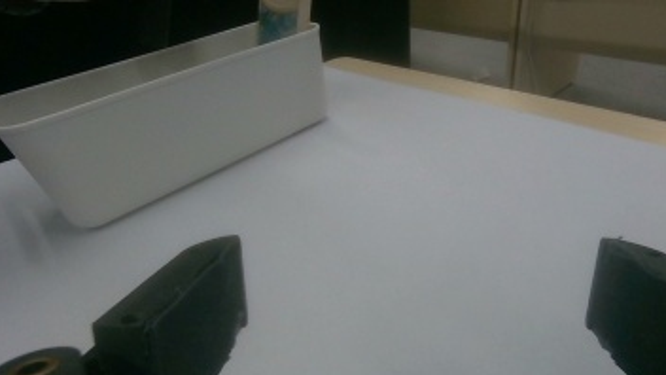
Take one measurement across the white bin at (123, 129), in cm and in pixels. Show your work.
True size: about 25.4 cm
Opposite edges: (25, 167), (322, 82)
Size in pixels = sqrt((322 - 25)^2 + (167 - 82)^2) = 309 px
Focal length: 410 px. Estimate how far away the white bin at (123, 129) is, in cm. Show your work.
Depth = focal length * true size / size in pixels = 410 * 25.4 / 309 = 33.7 cm
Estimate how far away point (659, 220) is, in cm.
27.3
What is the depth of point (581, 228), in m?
0.276
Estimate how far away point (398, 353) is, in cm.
21.6
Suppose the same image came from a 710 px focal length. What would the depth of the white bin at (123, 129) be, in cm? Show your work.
Depth = focal length * true size / size in pixels = 710 * 25.4 / 309 = 58.4 cm
